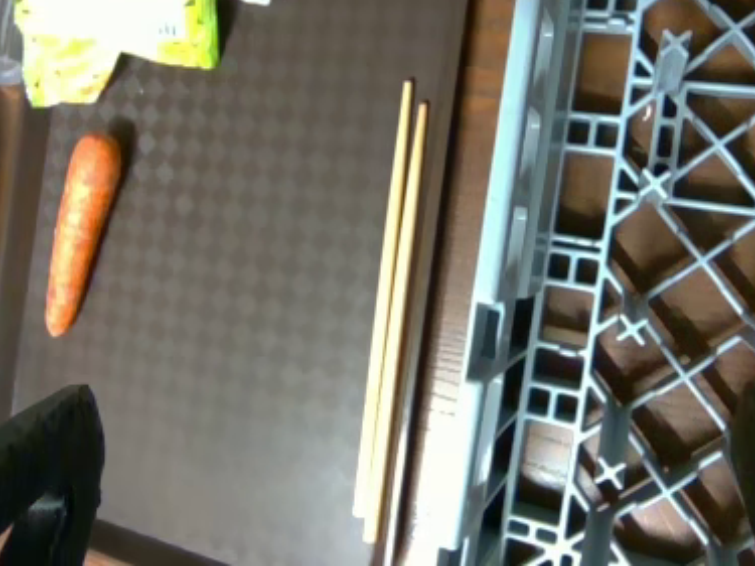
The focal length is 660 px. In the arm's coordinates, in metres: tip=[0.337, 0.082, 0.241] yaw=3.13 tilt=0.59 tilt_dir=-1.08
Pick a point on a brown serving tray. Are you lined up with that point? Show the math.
Brown serving tray: pixel (214, 345)
Where the gripper would land: (577, 306)
Error right in the picture ≈ -0.216 m
Error up in the picture ≈ -0.030 m
Picture right, in the arm's axes = (cos(yaw), sin(yaw)) = (cos(3.13), sin(3.13)) = (-1.000, 0.012)
Picture up, in the arm's axes = (-sin(yaw), cos(yaw)) = (-0.012, -1.000)
Move = error right · picture right + error up · picture up = -0.216 · (-1.000, 0.012) + (-0.030) · (-0.012, -1.000) = (0.216, 0.027) m
New position = tip + move = (0.337, 0.082) + (0.216, 0.027) = (0.553, 0.109) m
Length of the move = √(0.216² + 0.027²) = 0.218 m
Lined up (within 0.02 m)? 0.218 ≥ 0.02, so no
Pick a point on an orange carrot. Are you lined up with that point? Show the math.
Orange carrot: pixel (93, 180)
Where the gripper would land: (577, 306)
Error right in the picture ≈ -0.286 m
Error up in the picture ≈ 0.071 m
Picture right, in the arm's axes = (cos(yaw), sin(yaw)) = (cos(3.13), sin(3.13)) = (-1.000, 0.012)
Picture up, in the arm's axes = (-sin(yaw), cos(yaw)) = (-0.012, -1.000)
Move = error right · picture right + error up · picture up = -0.286 · (-1.000, 0.012) + 0.071 · (-0.012, -1.000) = (0.285, -0.074) m
New position = tip + move = (0.337, 0.082) + (0.285, -0.074) = (0.622, 0.008) m
Length of the move = √(0.285² + (-0.074)²) = 0.294 m
Lined up (within 0.02 m)? 0.294 ≥ 0.02, so no
